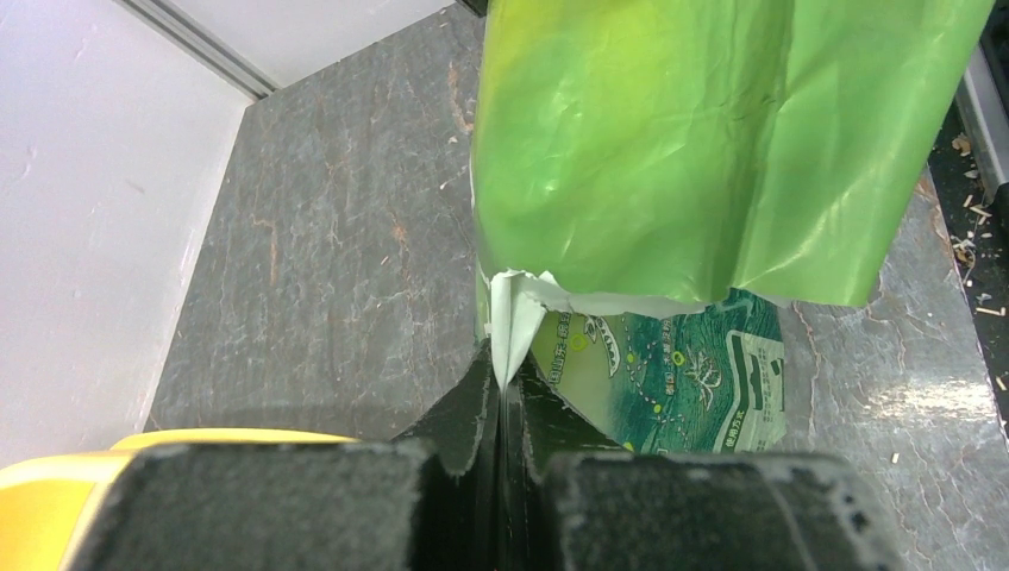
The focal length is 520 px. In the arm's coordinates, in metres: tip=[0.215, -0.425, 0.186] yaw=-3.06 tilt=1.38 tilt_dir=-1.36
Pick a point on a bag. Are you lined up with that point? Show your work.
Bag: at (512, 315)
Going straight down, the gripper lands at: (675, 438)
Offset right in the image: about 0.023 m, after correcting for the viewing angle (in raw pixels, the point is left of the landing spot)
Offset up in the image: about -0.006 m, after correcting for the viewing angle (in raw pixels, the point is above the landing spot)
Image right, in the arm's axes = (cos(yaw), sin(yaw)) = (cos(-3.06), sin(-3.06)) = (-0.997, -0.082)
Image up, in the arm's axes = (-sin(yaw), cos(yaw)) = (0.082, -0.997)
Move = offset right * image right + offset up * image up = 0.023 * (-0.997, -0.082) + (-0.006) * (0.082, -0.997) = (-0.023, 0.004) m
New position = tip + move = (0.215, -0.425) + (-0.023, 0.004) = (0.192, -0.421) m
Length of the move = sqrt((-0.023)^2 + 0.004^2) = 0.023 m
Lined up (within 0.02 m)? 0.023 >= 0.02, so no
